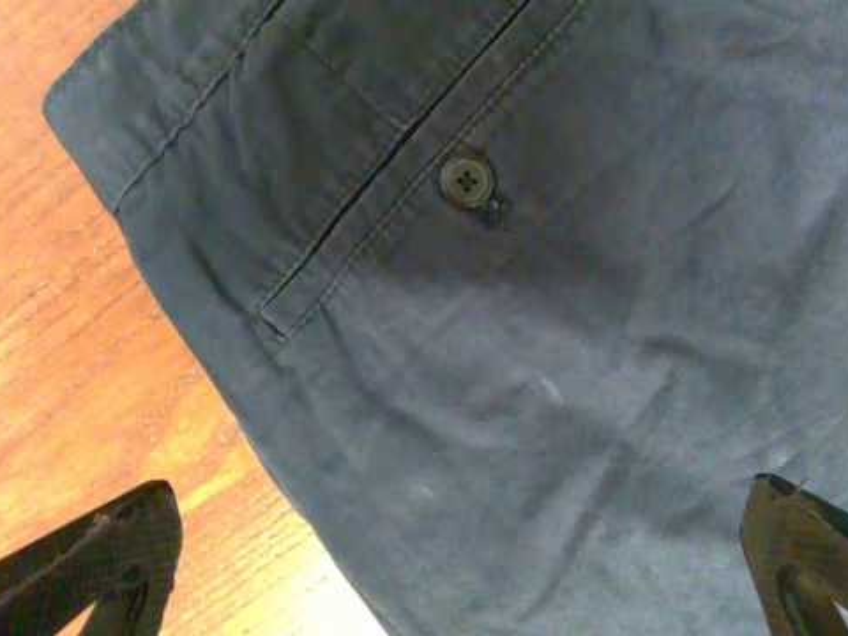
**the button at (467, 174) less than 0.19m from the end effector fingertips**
yep

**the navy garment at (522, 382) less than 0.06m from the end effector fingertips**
nope

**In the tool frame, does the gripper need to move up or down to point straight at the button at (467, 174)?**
up

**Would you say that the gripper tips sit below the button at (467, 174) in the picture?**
yep

